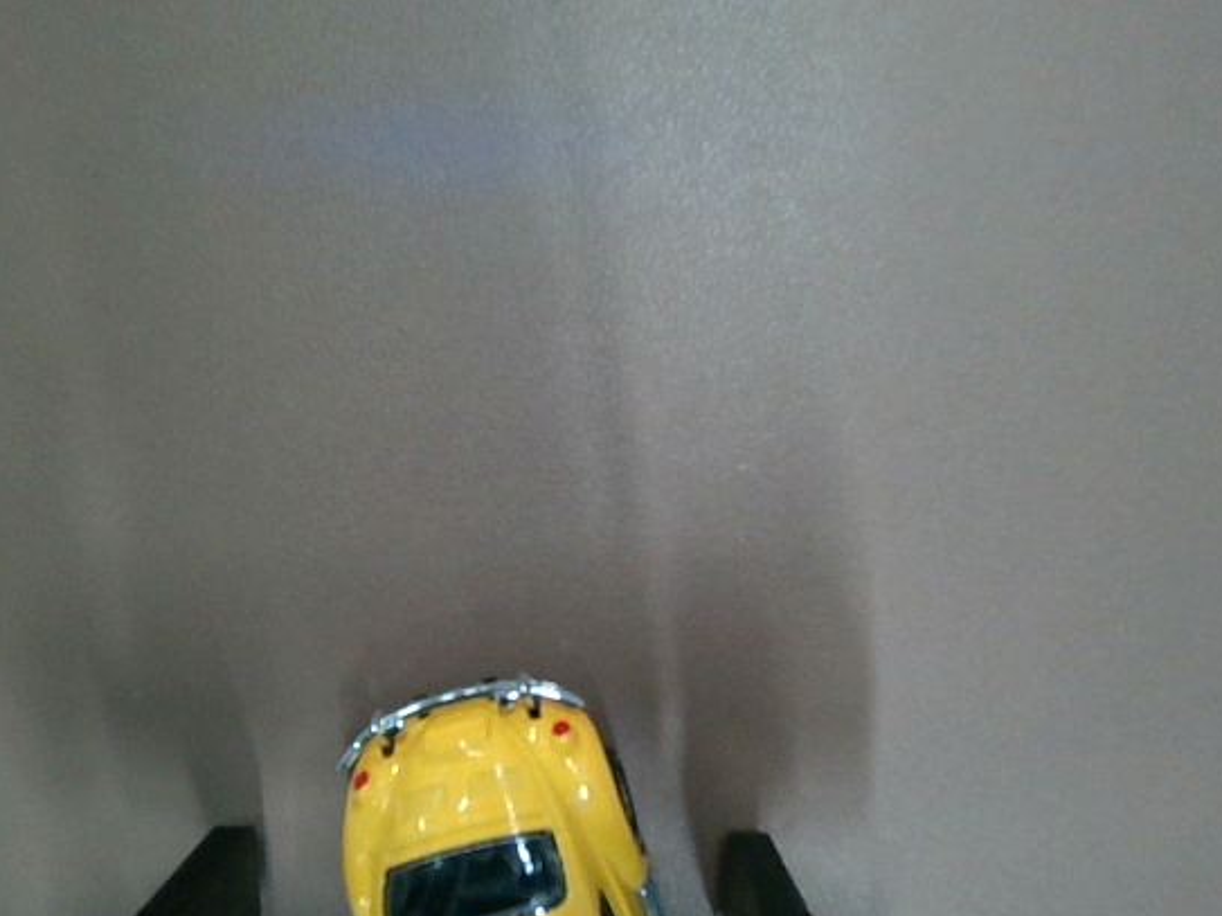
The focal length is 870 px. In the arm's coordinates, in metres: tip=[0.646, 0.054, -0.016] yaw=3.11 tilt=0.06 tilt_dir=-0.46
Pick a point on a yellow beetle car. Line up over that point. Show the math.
Yellow beetle car: at (498, 899)
Going straight down, the gripper lands at: (499, 858)
Offset right in the image: about 0.005 m
Offset up in the image: about 0.015 m (measured parallel to the ground, though from here the point appears below the landing spot)
Image right, in the arm's axes = (cos(yaw), sin(yaw)) = (cos(3.11), sin(3.11)) = (-1.000, 0.032)
Image up, in the arm's axes = (-sin(yaw), cos(yaw)) = (-0.032, -1.000)
Move = offset right * image right + offset up * image up = 0.005 * (-1.000, 0.032) + 0.015 * (-0.032, -1.000) = (-0.005, -0.015) m
Goal = tip + move = (0.646, 0.054) + (-0.005, -0.015) = (0.641, 0.039) m
Length of the move = sqrt((-0.005)^2 + (-0.015)^2) = 0.016 m
Lined up before moving (within 0.02 m)? 0.016 < 0.02, so yes
